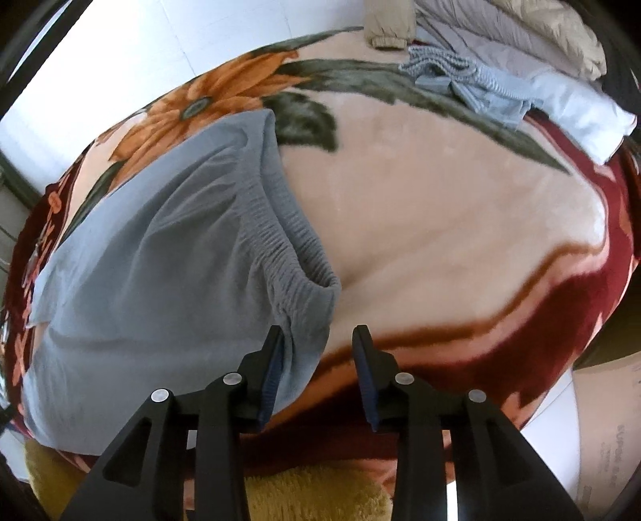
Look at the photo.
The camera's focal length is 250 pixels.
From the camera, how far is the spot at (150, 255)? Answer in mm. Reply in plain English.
The photo places the spot at (150, 255) at a depth of 168 mm.
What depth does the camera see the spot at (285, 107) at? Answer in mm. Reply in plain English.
The range from the camera to the spot at (285, 107) is 266 mm.
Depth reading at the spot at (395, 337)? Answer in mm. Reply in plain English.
From the viewpoint of this photo, the spot at (395, 337) is 152 mm away.
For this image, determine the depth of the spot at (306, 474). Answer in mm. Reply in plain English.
The camera depth at the spot at (306, 474) is 124 mm.
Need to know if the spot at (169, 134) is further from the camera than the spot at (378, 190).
Yep.
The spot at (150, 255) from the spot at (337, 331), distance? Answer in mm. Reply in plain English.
From the spot at (150, 255) to the spot at (337, 331) it is 160 mm.
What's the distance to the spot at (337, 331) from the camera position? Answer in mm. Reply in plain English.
Measured from the camera, the spot at (337, 331) is 156 mm away.
